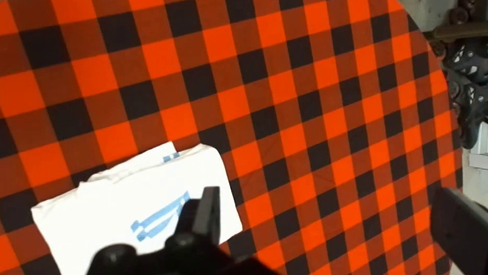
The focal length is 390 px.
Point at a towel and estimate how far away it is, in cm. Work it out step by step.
Location: (99, 226)
Endpoints: (48, 247), (228, 180)
Apparent size = sqrt((228 - 48)^2 + (247 - 180)^2) = 192 px
Actual size ≈ 22.7 cm
Distance from the camera = focal length * actual size / apparent size = 390 * 22.7 / 192 = 46.1 cm
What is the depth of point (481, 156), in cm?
184.9
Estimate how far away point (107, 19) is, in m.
0.436
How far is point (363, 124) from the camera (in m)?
0.618
